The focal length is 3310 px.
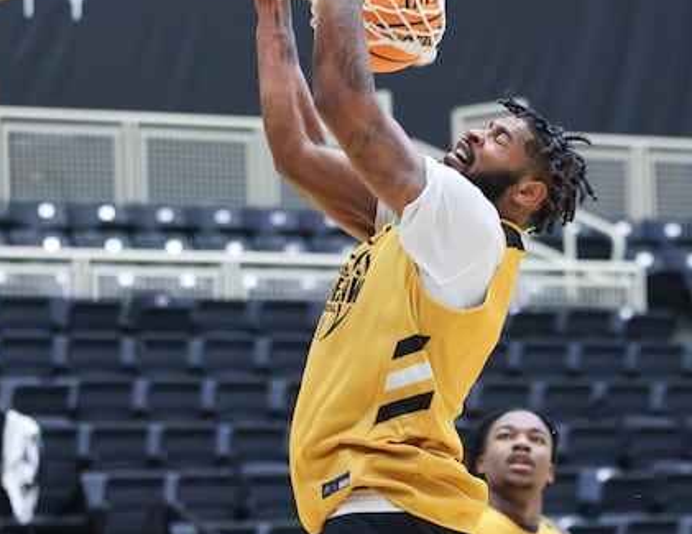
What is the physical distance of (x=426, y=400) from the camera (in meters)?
5.92

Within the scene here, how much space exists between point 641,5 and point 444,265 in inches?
848

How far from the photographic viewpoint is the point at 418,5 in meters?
6.29

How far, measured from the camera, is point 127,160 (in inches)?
862

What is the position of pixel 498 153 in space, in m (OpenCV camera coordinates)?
(0.29, -0.21, 6.18)

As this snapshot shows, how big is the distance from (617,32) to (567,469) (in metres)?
10.3

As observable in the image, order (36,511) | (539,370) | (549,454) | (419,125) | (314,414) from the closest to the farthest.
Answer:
1. (314,414)
2. (549,454)
3. (36,511)
4. (539,370)
5. (419,125)

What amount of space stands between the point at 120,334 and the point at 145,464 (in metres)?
2.57

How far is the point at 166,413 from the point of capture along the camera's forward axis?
16709 mm

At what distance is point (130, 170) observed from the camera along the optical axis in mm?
21904

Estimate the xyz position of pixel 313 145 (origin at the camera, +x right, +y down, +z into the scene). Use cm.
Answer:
(-6, -24, 653)

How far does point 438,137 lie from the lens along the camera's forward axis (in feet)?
84.8

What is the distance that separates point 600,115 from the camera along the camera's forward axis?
26685 millimetres

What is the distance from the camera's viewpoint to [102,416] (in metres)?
16.5

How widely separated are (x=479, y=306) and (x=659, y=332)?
49.7ft

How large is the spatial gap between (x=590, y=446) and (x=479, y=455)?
28.7 ft

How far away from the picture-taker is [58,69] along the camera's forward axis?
2392 centimetres

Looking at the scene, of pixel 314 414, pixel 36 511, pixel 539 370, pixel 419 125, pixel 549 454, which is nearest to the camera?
pixel 314 414

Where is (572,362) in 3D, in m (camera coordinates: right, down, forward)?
(1.33, 0.56, 19.41)

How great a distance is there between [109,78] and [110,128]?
2355 mm

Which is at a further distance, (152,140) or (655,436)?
(152,140)

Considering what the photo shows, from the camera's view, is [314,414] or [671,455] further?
[671,455]

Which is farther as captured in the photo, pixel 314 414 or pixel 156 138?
pixel 156 138
